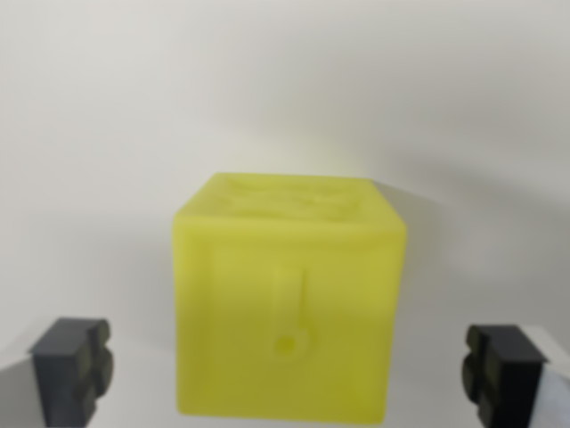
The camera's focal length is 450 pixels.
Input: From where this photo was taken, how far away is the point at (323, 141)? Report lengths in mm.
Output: 150
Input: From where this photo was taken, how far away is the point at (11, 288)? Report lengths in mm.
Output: 164
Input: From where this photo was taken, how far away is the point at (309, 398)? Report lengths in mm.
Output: 117
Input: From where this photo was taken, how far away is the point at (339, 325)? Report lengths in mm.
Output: 112
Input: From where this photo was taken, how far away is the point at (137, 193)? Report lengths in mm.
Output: 154
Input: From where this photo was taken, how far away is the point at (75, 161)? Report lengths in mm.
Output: 151
